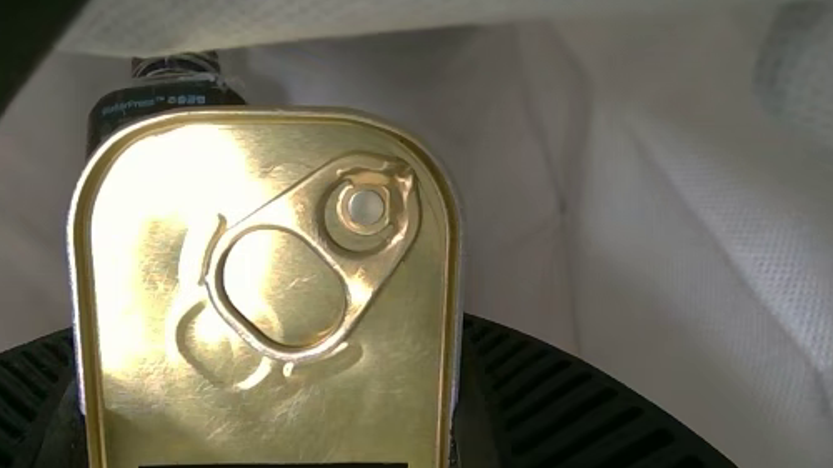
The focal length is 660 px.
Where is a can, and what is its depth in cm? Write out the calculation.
Position in the image: (264, 255)
Edge pixels: (82, 398), (452, 398)
Size in pixels = 452 - 82 = 370 px
True size ≈ 5.2 cm
Distance from the camera = focal length × true size / size in pixels = 660 × 5.2 / 370 = 9.3 cm
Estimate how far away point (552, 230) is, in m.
0.29
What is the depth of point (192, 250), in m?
0.09
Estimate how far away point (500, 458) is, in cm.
8.0
